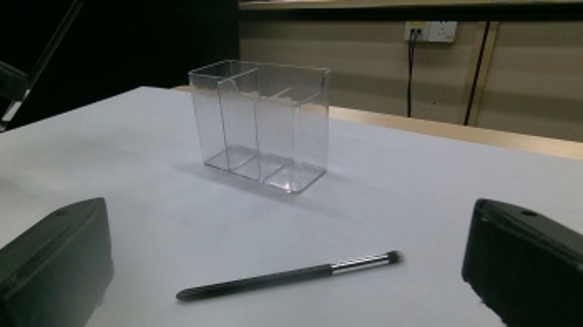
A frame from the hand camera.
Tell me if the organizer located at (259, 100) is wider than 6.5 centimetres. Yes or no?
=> yes
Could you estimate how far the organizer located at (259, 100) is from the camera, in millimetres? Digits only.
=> 307
